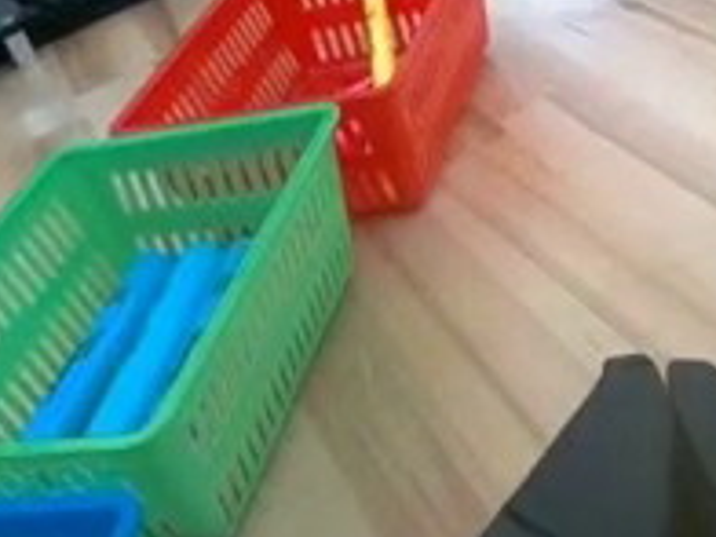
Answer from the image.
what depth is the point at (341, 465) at ~34.0 cm
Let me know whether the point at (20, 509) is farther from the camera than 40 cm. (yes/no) No
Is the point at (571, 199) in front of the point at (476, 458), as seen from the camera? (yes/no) No
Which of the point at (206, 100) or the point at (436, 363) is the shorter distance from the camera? The point at (436, 363)
